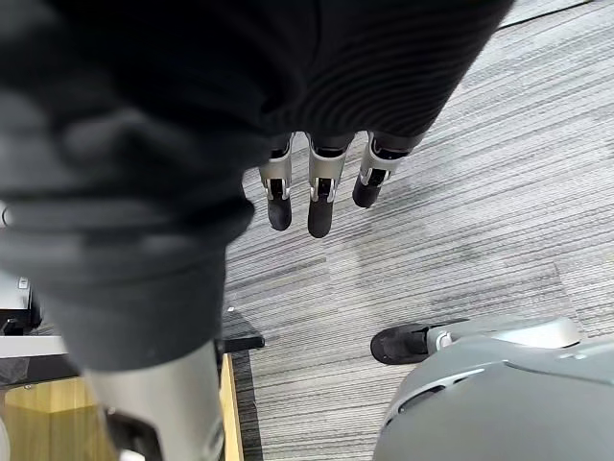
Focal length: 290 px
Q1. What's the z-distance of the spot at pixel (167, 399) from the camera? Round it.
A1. 2 inches.

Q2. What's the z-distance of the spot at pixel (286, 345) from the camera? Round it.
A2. 24 inches.

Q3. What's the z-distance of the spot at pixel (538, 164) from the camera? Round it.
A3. 20 inches.

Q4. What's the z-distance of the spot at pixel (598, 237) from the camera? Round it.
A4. 18 inches.

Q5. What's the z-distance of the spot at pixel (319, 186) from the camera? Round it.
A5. 7 inches.

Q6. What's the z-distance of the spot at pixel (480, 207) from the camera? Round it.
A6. 21 inches.

